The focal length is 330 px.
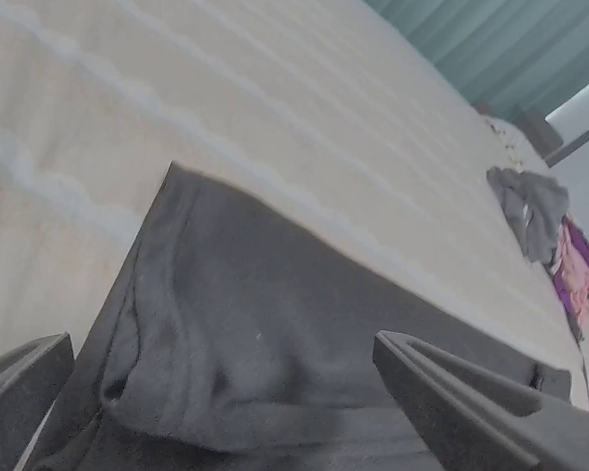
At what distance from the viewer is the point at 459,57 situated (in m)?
1.466

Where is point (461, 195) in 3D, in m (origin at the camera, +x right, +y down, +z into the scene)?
(0.236, -0.049, 0.451)

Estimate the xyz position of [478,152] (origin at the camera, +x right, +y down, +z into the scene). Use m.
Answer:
(0.449, -0.184, 0.752)

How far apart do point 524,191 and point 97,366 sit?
77.2cm

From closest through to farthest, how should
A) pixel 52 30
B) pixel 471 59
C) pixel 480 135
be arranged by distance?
pixel 52 30 < pixel 480 135 < pixel 471 59

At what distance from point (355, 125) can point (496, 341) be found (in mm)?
243

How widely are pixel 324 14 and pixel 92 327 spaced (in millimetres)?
574

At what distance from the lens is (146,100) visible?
0.152m

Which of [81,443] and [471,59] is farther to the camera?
[471,59]

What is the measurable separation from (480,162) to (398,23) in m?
1.076

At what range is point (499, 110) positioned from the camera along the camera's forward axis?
166.4cm

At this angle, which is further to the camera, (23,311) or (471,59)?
(471,59)

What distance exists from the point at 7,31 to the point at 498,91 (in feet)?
6.705

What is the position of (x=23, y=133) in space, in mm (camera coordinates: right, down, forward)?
(-107, -38, 100)

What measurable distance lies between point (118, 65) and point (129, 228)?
0.099m

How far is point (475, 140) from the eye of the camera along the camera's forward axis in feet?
2.698

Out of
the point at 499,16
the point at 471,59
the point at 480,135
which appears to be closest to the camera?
the point at 480,135

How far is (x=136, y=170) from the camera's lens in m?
0.132

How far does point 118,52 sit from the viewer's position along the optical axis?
15.1 cm

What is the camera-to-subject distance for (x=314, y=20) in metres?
0.428

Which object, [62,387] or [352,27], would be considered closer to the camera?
[62,387]

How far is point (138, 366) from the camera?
94mm

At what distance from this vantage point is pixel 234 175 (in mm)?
172
